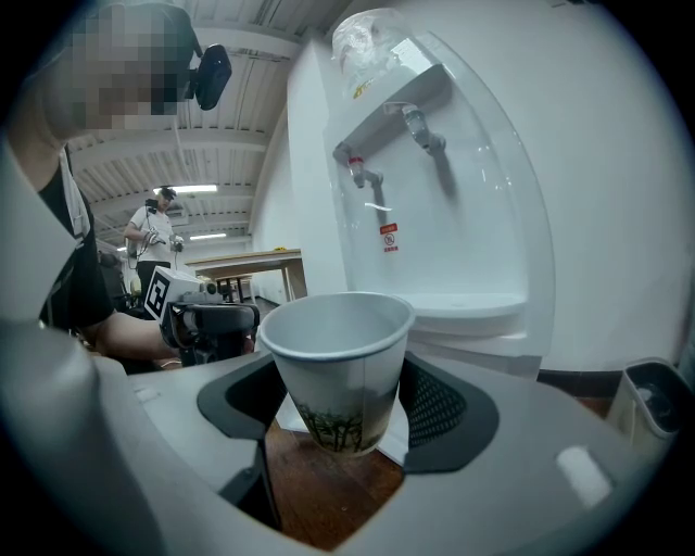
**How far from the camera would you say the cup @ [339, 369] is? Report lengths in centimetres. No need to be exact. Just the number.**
5

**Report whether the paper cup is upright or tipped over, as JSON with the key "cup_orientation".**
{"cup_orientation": "upright"}

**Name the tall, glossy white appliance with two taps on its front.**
A water dispenser

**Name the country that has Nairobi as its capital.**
Nairobi is the capital of Kenya.

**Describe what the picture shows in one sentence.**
A gripper holds a paper cup in front of a white water dispenser, with a person close by on the left and another standing in the background.

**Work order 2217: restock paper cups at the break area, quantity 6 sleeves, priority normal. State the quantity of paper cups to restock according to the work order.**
The work order calls for 6 sleeves of paper cups.

